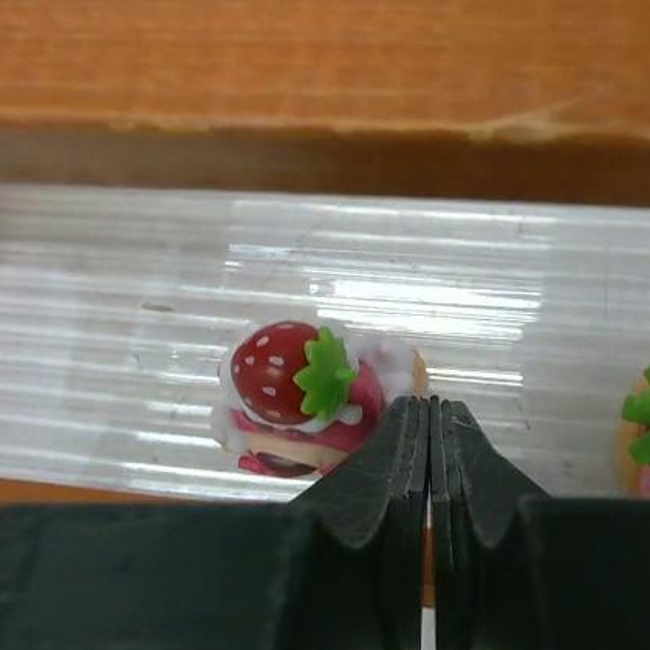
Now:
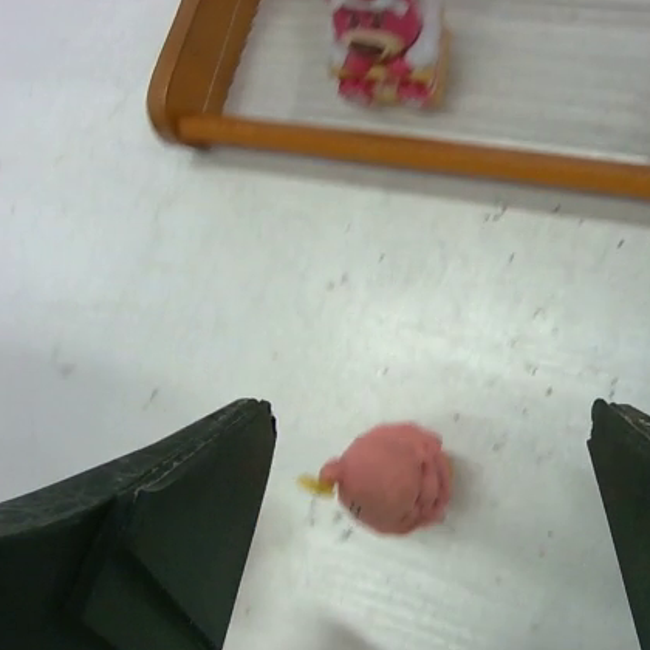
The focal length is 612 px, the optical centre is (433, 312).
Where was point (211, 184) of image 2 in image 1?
out of view
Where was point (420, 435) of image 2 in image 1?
out of view
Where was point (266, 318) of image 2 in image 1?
out of view
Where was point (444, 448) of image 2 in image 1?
out of view
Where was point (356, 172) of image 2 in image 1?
hidden
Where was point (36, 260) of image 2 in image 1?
out of view
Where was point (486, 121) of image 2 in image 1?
hidden
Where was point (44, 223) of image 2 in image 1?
out of view
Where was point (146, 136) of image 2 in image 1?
out of view
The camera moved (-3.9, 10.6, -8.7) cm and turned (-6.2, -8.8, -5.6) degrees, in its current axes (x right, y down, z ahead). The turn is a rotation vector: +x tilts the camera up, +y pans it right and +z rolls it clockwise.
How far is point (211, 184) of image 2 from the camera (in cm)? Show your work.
Same point in image 1: out of view, so can't triangulate
Estimated depth: about 30.7 cm
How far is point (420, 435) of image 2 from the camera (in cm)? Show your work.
Same point in image 1: out of view, so can't triangulate
Estimated depth: about 20.5 cm
